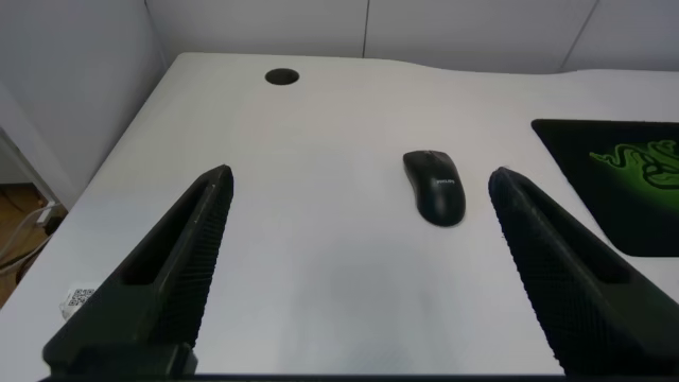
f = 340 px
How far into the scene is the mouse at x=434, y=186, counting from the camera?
0.380 metres
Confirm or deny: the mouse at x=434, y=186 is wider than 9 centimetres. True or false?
False
